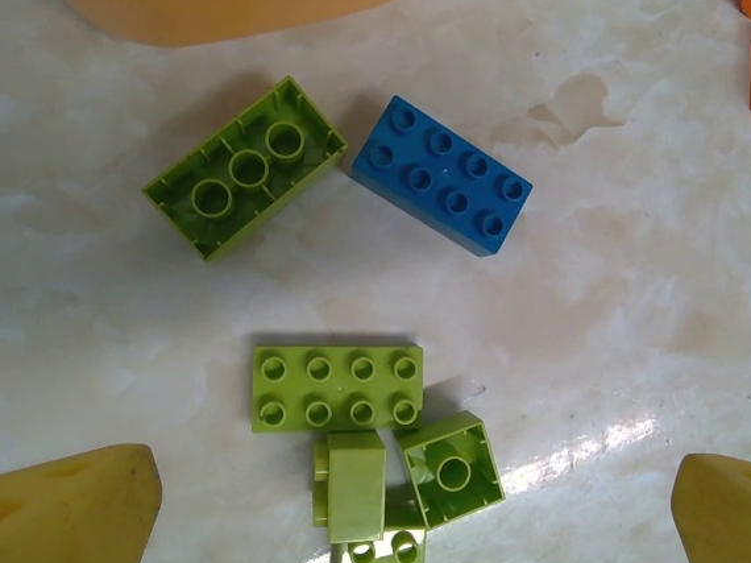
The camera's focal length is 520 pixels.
**Question:** Forward distance along the gripper's pointing direction, fingertips to the blue brick at (414, 162)? (in centimeters)
**Answer:** 12.2 cm

**Question:** How far sideways, vertically and forward or back is the orange rounded plastic tub at (171, 5) from the tool tip? (in centimeters)
**Answer:** left 7.0 cm, then up 8.0 cm, then forward 9.5 cm

**Question:** In the end effector's frame, what displacement reaches the green brick at (224, 190)? (in centimeters)
**Answer:** left 6.8 cm, then up 2.3 cm, then forward 10.8 cm

**Question:** how do i move the hand so it points straight at the blue brick at (414, 162), left/right and up/down
(in centimeters)
**Answer:** left 0.1 cm, then up 2.9 cm

